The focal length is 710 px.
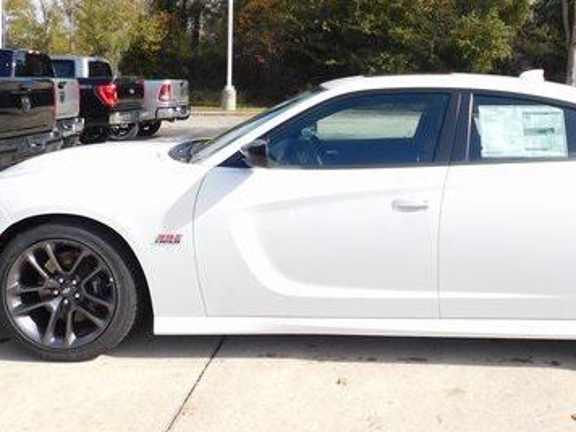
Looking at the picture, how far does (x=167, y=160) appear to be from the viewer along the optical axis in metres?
3.97

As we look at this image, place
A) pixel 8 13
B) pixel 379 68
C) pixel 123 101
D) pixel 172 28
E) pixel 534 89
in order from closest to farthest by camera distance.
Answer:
pixel 534 89, pixel 123 101, pixel 379 68, pixel 172 28, pixel 8 13

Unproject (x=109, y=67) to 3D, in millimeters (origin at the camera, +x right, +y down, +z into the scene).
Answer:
(-3916, -3315, 15988)

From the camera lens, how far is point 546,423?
315 cm

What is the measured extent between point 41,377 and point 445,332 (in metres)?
2.03

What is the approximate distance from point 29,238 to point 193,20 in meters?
43.4

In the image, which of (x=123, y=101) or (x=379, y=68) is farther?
(x=379, y=68)

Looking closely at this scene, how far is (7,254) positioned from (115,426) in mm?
1157

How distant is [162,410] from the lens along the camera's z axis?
3.39 metres

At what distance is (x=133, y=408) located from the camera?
3.42 m

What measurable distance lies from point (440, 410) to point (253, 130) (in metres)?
1.69

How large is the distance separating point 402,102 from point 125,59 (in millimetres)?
43046

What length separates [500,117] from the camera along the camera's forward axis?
3595mm

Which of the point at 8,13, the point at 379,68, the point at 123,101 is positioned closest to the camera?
the point at 123,101

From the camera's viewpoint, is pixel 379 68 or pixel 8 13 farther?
pixel 8 13

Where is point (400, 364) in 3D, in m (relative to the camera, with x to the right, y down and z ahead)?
(0.60, 0.78, 3.78)

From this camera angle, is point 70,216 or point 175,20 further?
point 175,20

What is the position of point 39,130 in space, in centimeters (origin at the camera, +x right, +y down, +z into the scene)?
(-273, -97, 820)

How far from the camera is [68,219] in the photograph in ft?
12.5

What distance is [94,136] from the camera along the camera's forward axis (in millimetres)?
14223

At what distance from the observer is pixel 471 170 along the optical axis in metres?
3.51

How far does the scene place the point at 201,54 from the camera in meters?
41.9

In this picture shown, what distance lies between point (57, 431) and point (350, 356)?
147cm
